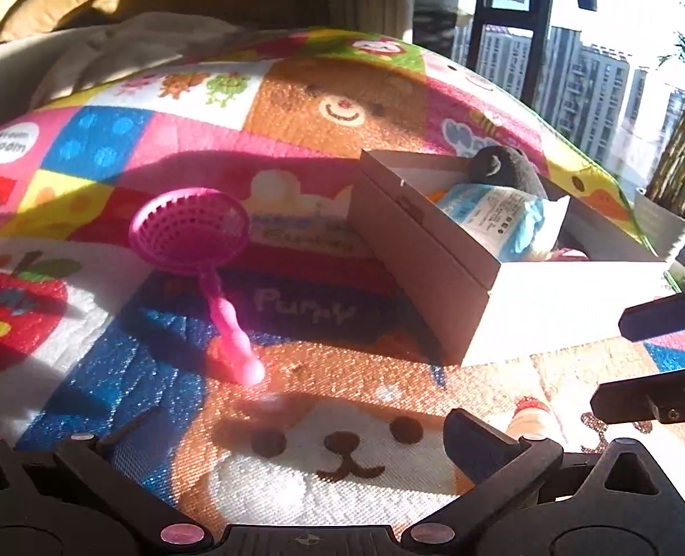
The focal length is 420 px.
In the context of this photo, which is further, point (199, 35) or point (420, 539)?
point (199, 35)

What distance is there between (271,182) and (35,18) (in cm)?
92.5

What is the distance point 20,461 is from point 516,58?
3165mm

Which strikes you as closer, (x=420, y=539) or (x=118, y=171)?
(x=420, y=539)

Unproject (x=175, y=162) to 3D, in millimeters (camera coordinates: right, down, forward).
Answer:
(-161, -115, 382)

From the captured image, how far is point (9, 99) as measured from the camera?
70.2cm

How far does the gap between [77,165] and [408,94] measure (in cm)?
38.6

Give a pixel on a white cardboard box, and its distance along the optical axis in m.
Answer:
[549,303], 0.223 m

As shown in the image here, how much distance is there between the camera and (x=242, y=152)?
1.325ft

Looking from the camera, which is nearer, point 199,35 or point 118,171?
point 118,171

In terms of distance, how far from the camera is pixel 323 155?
423 millimetres

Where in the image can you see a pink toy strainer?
[204, 252]

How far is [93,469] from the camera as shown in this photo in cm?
7.1

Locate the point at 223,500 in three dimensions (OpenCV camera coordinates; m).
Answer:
(-0.045, 0.086, 0.144)

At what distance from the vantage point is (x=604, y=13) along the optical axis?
5.498 ft

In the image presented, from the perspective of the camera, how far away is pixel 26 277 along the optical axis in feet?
0.767

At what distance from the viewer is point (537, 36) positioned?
2222 mm

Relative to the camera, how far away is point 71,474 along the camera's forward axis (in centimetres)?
6.9

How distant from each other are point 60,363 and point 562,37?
2.966 m
